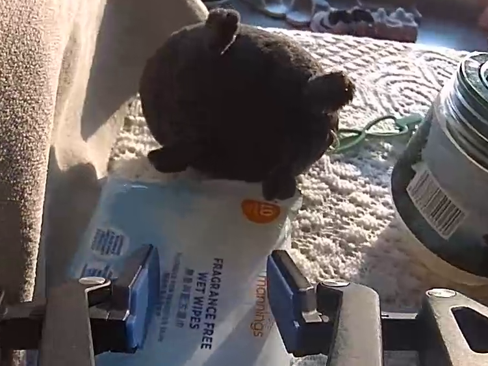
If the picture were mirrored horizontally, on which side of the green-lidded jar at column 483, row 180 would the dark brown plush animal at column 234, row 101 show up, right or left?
right

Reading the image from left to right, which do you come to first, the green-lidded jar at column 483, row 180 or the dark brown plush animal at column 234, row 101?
the dark brown plush animal

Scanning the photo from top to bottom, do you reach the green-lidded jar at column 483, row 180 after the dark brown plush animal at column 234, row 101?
yes

